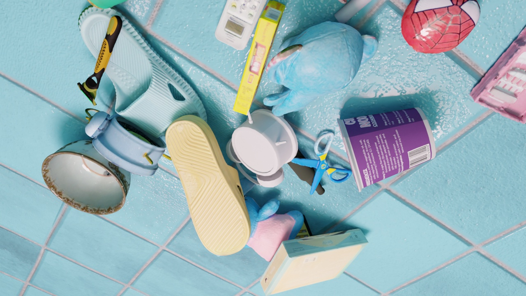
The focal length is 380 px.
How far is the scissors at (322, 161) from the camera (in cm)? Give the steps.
Opposite edges: (322, 132), (344, 181)
True size across the line of sight: about 9.5 cm
Size in pixels = sqrt((344 - 322)^2 + (181 - 132)^2) = 54 px
Distance from the camera = focal length * true size / size in pixels = 380 * 9.5 / 54 = 66.9 cm
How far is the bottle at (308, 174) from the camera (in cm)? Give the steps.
Opposite edges: (295, 156), (324, 192)
True size across the line of sight: about 8.5 cm
Size in pixels = sqrt((324 - 295)^2 + (192 - 156)^2) = 46 px
Distance from the camera = focal length * true size / size in pixels = 380 * 8.5 / 46 = 70.2 cm
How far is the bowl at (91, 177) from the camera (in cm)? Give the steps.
Opposite edges: (52, 153), (120, 209)
True size across the line of sight: about 17.0 cm
Size in pixels = sqrt((120 - 52)^2 + (209 - 153)^2) = 88 px
Distance from the camera = focal length * true size / size in pixels = 380 * 17.0 / 88 = 73.4 cm
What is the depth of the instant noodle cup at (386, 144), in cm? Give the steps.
Opposite edges: (347, 155), (431, 130)
True size across the line of sight: about 13.9 cm
Size in pixels = sqrt((431 - 347)^2 + (155 - 130)^2) = 88 px
Distance from the camera = focal length * true size / size in pixels = 380 * 13.9 / 88 = 60.0 cm
